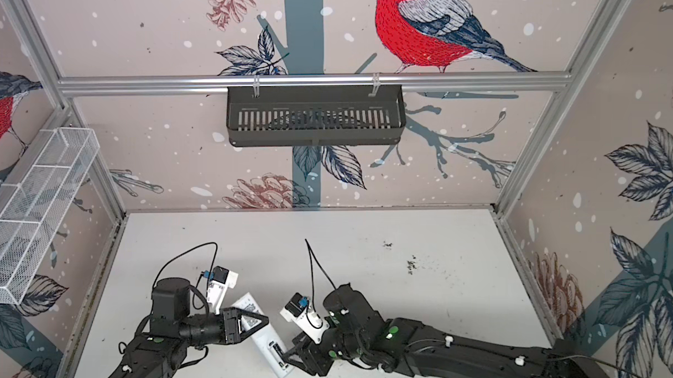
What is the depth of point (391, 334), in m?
0.63
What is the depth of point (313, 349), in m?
0.72
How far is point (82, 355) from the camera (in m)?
0.95
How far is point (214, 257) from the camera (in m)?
0.74
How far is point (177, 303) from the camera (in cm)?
68.7
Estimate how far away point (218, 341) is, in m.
0.75
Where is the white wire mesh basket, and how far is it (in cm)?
(9, 262), 73.2 cm
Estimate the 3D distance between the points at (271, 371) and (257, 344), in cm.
6.3
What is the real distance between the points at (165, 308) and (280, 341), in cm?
24.8
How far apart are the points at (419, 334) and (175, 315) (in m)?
0.40
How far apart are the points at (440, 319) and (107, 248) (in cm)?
98.4
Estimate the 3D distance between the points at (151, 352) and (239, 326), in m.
0.19
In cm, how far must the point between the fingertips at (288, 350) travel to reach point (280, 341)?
2.7
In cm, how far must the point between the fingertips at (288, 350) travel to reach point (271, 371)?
5.2
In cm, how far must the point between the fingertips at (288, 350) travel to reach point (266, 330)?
6.5
